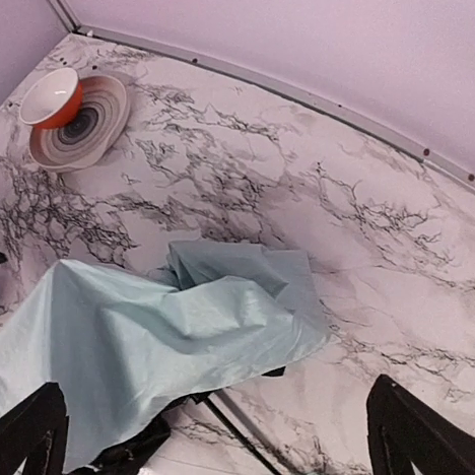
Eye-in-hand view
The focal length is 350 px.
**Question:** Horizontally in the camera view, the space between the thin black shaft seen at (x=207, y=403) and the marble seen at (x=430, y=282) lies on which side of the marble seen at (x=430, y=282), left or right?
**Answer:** left

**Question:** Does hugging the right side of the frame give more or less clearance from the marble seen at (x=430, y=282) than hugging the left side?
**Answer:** less

